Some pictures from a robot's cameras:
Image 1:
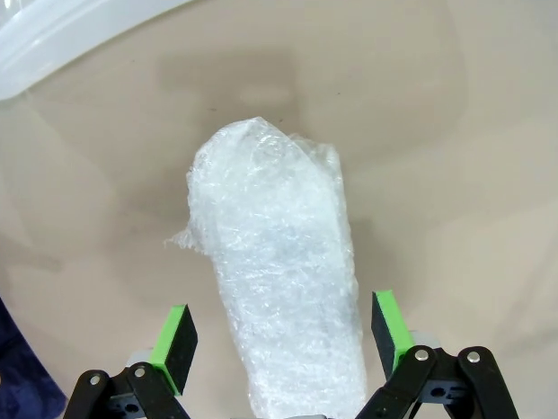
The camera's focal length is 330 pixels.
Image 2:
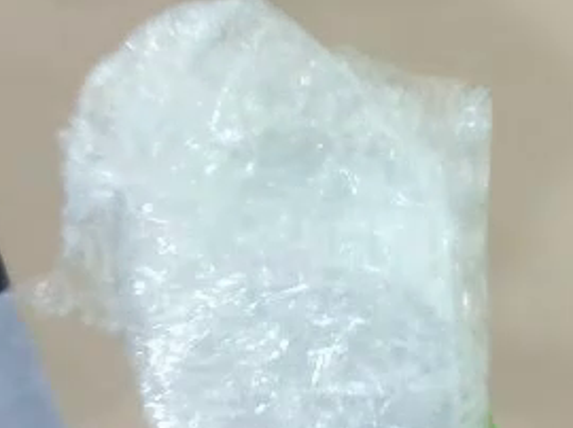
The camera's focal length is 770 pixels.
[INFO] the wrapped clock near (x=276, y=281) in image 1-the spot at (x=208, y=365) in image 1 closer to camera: the wrapped clock near (x=276, y=281) in image 1
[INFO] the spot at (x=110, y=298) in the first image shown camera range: 8.4 in
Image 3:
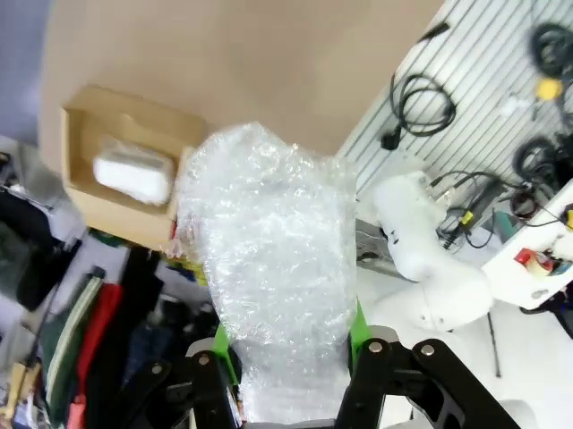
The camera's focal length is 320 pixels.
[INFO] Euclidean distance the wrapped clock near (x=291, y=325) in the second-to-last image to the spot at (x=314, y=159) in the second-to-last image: 1.0 in
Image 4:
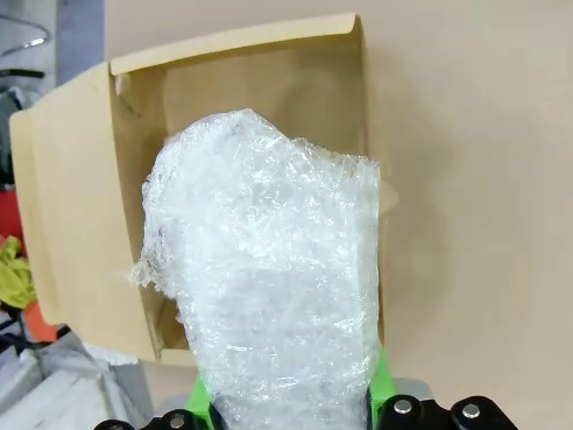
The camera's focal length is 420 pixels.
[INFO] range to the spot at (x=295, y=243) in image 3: 4.4 in
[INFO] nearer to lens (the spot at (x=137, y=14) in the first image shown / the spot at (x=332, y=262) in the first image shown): the spot at (x=332, y=262) in the first image shown
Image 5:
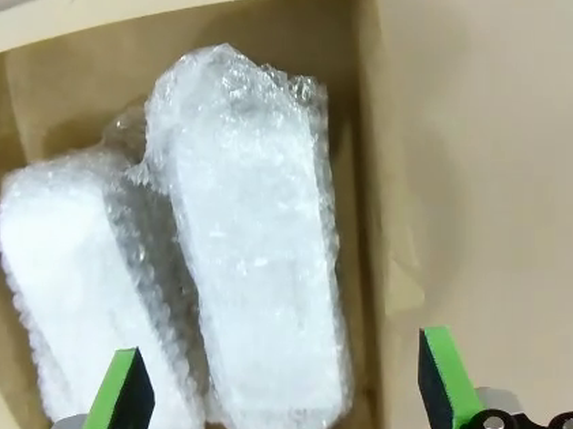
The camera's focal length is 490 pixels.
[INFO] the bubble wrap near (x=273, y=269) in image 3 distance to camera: 4.6 in
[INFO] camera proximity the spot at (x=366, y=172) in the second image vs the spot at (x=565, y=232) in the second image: the spot at (x=366, y=172) in the second image
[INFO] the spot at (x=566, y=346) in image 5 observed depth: 10.7 in
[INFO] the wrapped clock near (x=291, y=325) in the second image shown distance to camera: 4.5 in
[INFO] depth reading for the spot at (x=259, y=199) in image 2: 4.4 in
